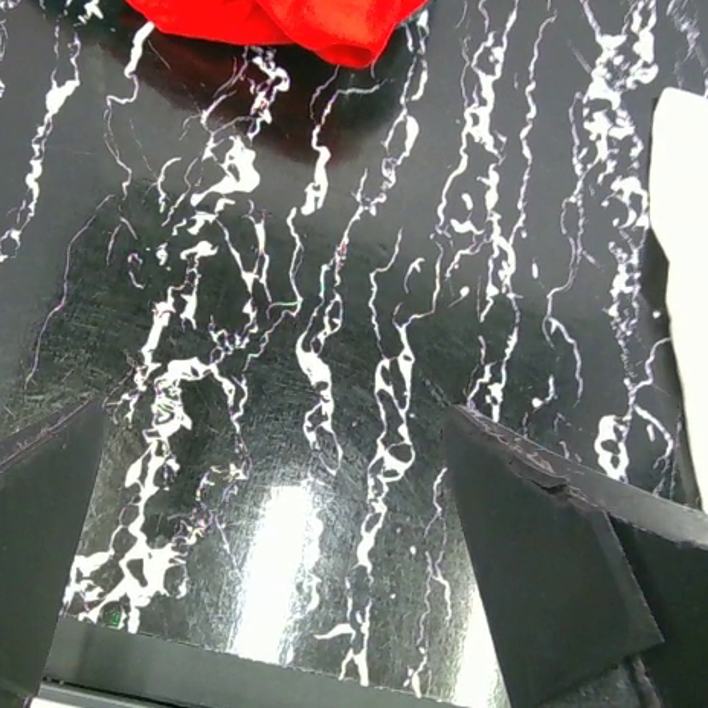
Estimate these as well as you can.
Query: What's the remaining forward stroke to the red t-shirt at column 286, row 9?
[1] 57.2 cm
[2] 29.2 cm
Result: 2
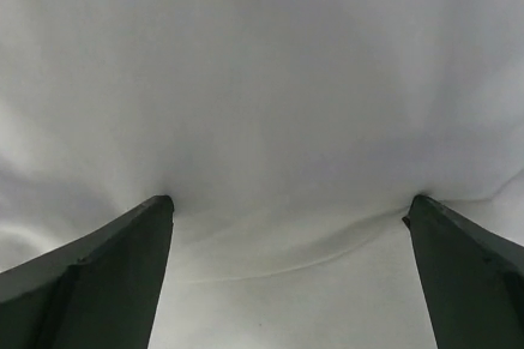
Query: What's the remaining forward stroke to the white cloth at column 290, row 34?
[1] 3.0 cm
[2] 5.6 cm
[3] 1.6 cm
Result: 1
